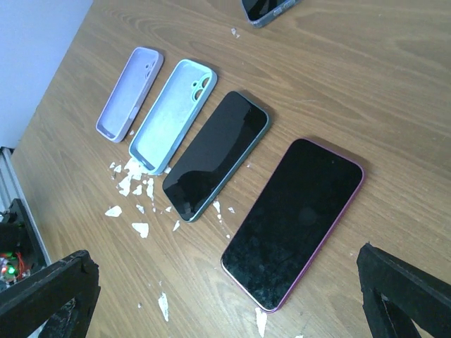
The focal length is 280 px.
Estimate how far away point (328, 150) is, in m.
0.233
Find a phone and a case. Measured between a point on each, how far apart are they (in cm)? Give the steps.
Phone: pixel (237, 124), depth ~ 29.5 cm
Case: pixel (143, 66), depth ~ 43.0 cm
Offset across the image ~ 18.2 cm
Depth offset = 43.0 - 29.5 = 13.5 cm
Total distance = sqrt(offset across the image**2 + depth offset**2) = sqrt(18.2**2 + 13.5**2) = 22.7 cm
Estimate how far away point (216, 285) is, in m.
0.272
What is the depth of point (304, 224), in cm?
23.2
